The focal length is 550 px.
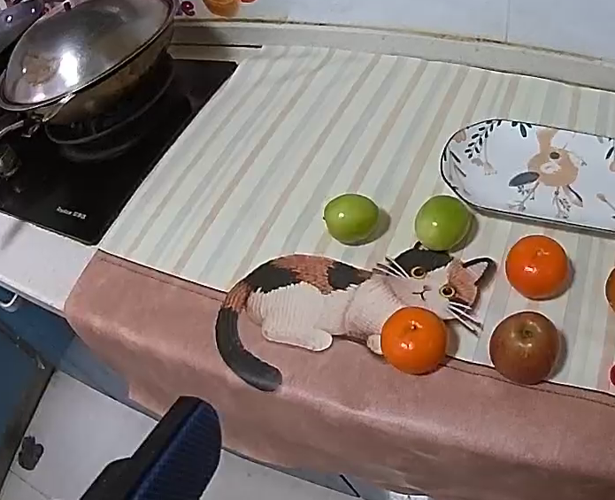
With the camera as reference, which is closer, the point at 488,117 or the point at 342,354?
the point at 342,354

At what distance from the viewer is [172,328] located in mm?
600

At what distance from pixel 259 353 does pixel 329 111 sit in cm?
38.4

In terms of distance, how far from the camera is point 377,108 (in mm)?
758

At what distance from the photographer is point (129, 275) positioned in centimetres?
66.2

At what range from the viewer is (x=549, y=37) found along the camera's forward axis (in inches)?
27.15

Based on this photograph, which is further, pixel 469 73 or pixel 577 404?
pixel 469 73

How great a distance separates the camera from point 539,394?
458mm

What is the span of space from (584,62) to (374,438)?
1.960 feet

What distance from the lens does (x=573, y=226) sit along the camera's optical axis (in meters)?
0.562

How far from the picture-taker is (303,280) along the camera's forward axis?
1.973 ft

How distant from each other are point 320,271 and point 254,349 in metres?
0.115

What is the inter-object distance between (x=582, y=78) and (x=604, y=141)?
0.524ft

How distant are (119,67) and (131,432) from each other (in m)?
1.052

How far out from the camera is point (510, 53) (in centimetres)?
73.2

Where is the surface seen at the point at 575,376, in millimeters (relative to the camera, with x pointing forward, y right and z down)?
(460, 250, 124)

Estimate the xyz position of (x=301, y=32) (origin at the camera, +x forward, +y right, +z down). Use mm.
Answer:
(875, -23, -367)

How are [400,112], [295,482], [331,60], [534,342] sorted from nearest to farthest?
[534,342] → [400,112] → [331,60] → [295,482]

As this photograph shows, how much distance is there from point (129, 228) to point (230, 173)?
0.520ft

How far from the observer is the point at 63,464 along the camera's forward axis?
1.387 m

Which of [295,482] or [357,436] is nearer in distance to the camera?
[357,436]

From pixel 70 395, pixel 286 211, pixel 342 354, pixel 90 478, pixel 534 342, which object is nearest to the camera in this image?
pixel 534 342

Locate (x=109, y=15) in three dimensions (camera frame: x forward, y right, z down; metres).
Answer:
(0.747, -0.324, -0.349)
